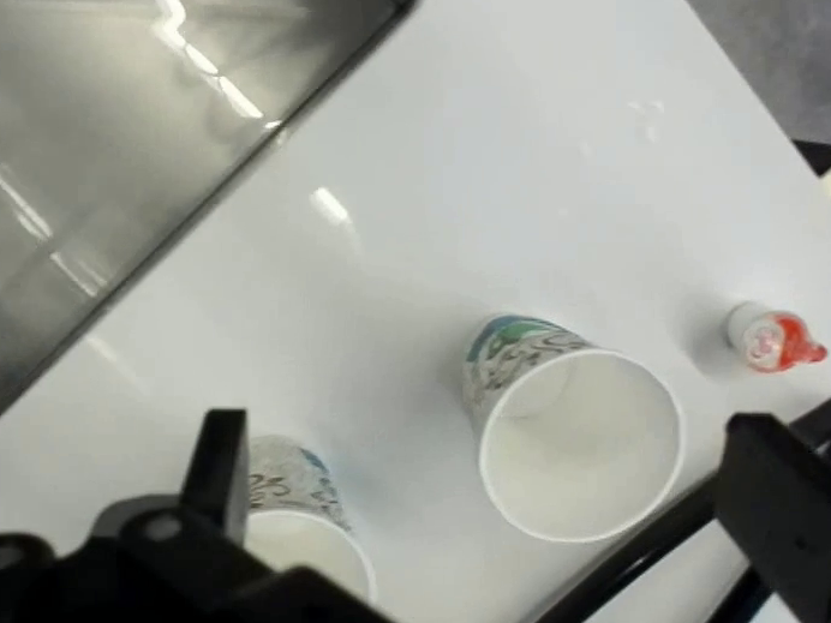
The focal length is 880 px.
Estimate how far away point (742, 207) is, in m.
0.458
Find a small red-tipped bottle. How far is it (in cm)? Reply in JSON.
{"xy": [771, 336], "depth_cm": 45.0}
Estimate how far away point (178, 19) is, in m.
0.572
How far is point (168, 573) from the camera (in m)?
0.106
